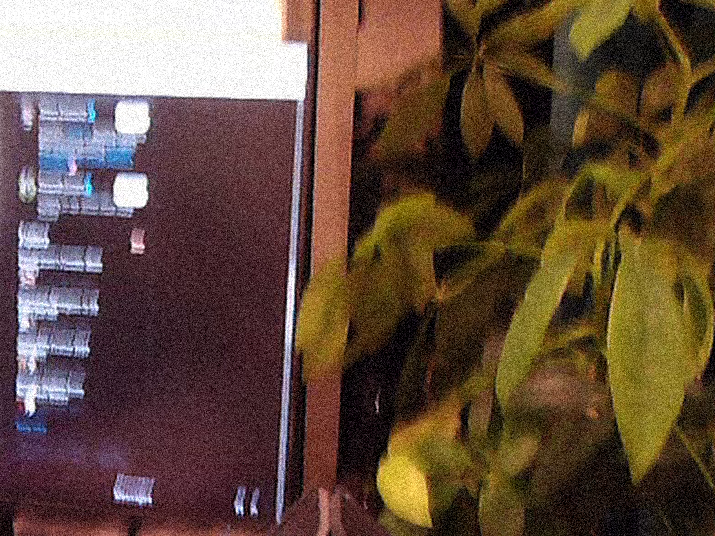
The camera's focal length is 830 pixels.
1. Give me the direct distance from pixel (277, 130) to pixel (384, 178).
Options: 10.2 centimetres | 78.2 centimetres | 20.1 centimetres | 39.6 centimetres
10.2 centimetres
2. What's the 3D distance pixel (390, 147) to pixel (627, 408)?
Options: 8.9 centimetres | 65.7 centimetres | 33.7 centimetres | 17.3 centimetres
33.7 centimetres
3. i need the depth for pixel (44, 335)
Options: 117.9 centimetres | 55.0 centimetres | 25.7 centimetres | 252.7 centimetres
55.0 centimetres
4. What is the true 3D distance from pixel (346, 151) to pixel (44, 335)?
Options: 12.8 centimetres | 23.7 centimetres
23.7 centimetres
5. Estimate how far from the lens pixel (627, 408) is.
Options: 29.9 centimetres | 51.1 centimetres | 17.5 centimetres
29.9 centimetres
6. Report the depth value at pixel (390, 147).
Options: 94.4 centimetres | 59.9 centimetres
59.9 centimetres
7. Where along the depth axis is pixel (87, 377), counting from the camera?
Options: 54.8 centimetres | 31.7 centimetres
54.8 centimetres
